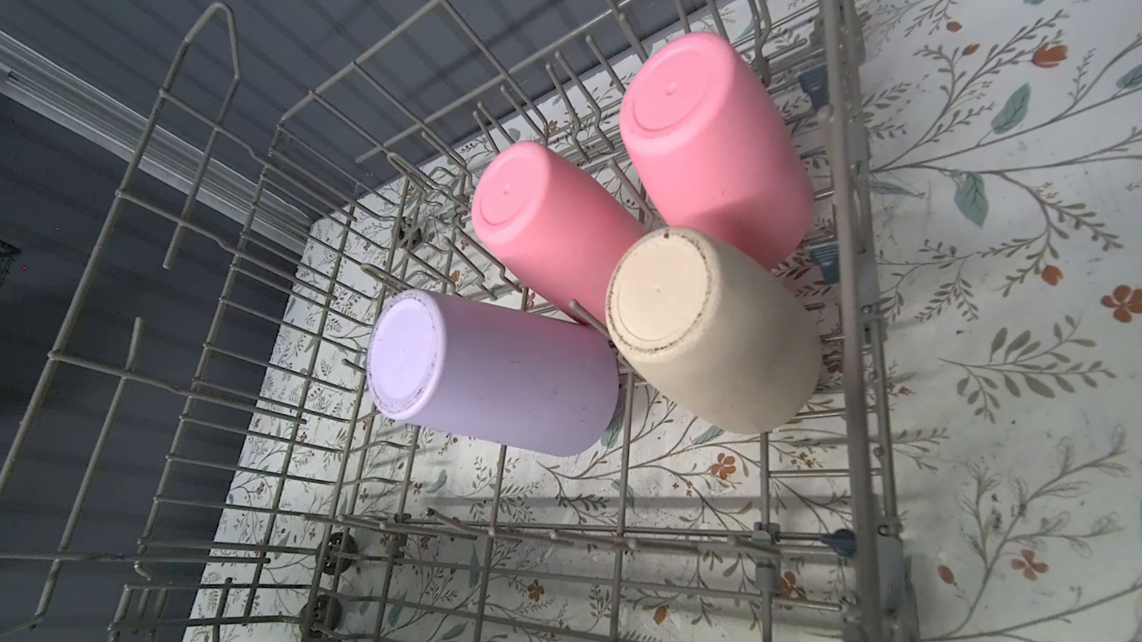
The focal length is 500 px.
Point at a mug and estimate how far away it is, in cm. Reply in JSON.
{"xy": [706, 140], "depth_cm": 21.4}
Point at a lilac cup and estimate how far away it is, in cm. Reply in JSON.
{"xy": [484, 371], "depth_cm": 24.3}
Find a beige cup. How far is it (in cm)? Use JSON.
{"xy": [712, 331], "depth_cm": 18.2}
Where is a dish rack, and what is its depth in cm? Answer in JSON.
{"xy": [351, 559], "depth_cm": 45.1}
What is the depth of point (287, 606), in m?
0.52
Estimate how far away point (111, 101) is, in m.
0.65
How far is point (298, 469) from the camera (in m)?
0.59
